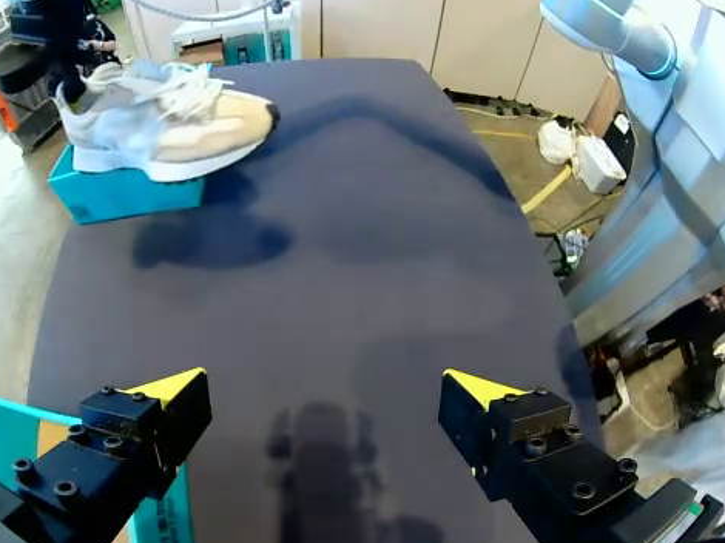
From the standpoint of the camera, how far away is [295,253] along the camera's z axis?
517mm

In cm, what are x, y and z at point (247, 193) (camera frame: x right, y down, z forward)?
(-21.5, -14.6, 57.6)

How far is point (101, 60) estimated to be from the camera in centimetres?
130.6

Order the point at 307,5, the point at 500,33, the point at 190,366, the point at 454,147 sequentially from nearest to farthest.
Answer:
1. the point at 190,366
2. the point at 454,147
3. the point at 307,5
4. the point at 500,33

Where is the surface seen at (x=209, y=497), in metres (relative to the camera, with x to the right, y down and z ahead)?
(-0.185, 0.297, 0.311)

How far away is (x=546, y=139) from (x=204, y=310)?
8.115 feet

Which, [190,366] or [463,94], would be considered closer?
[190,366]

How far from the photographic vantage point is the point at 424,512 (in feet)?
1.10

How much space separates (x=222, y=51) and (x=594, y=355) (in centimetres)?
235.2

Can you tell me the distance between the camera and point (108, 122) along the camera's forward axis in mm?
234

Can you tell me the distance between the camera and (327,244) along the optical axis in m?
0.53

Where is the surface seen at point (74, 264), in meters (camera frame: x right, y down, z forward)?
(-0.550, -0.003, 0.447)

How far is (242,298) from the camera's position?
18.37 inches

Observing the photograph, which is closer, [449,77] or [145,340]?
[145,340]

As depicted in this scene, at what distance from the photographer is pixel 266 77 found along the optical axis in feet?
2.71

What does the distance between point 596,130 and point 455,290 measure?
2.94 m

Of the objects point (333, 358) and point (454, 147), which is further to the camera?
point (454, 147)

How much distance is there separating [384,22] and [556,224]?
1.72 metres

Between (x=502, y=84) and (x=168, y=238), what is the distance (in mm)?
2636

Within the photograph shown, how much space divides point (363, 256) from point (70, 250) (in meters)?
0.59

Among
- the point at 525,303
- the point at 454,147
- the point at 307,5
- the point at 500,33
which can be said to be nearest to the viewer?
the point at 525,303

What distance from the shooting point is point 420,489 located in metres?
0.35

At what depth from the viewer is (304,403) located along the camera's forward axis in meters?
0.40
